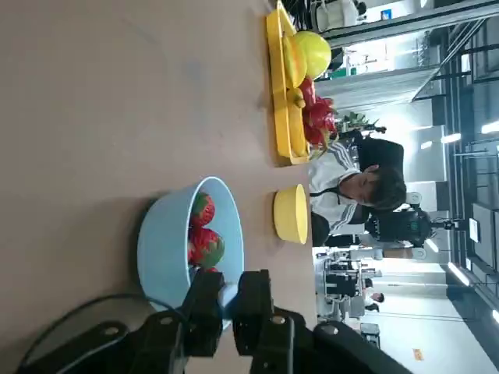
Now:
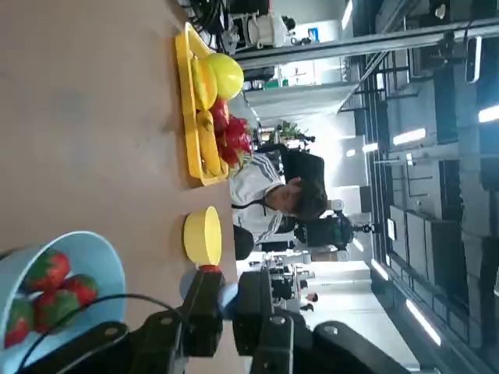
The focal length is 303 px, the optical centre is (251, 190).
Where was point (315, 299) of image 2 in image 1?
[381, 299]
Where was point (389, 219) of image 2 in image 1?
[471, 218]
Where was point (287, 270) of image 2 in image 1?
[350, 267]
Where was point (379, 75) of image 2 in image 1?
[464, 56]
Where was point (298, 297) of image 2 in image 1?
[362, 295]
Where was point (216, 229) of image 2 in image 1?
[304, 208]
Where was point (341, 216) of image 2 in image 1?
[418, 211]
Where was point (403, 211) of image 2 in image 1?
[490, 210]
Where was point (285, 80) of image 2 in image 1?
[354, 69]
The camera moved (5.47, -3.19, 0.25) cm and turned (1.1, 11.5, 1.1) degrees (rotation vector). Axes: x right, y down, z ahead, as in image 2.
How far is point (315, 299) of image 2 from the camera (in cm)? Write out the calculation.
Match in image 1: (381, 299)
Lens distortion: small
Corrected for the turn = (381, 299) rotated by (-1.1, -11.5, -1.1) degrees = (316, 297)
Shift in y = 297 − 299 = -2 px, too small to triangulate
Estimated depth ≈ 644.0 cm
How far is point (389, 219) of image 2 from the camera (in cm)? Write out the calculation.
Match in image 1: (471, 218)
Lens distortion: small
Corrected for the turn = (471, 218) rotated by (-1.1, -11.5, -1.1) degrees = (390, 217)
Shift in y = 217 − 219 = -2 px, too small to triangulate
Estimated depth ≈ 648.2 cm
